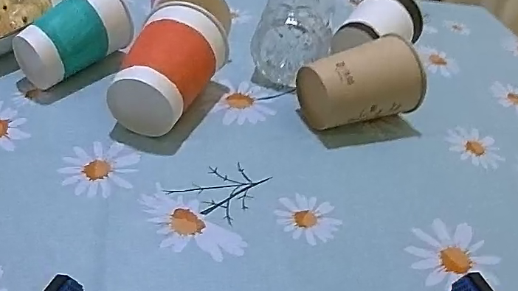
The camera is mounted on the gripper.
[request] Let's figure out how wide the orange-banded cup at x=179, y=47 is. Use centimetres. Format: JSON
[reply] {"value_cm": 6}
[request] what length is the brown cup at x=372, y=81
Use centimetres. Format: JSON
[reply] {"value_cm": 10}
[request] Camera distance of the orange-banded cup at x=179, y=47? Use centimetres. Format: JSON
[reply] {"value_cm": 32}
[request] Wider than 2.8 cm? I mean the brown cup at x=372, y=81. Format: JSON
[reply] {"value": true}
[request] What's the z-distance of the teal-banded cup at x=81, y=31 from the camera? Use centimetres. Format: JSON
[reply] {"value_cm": 34}
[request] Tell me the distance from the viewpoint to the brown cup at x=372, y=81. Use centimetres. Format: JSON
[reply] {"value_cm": 34}
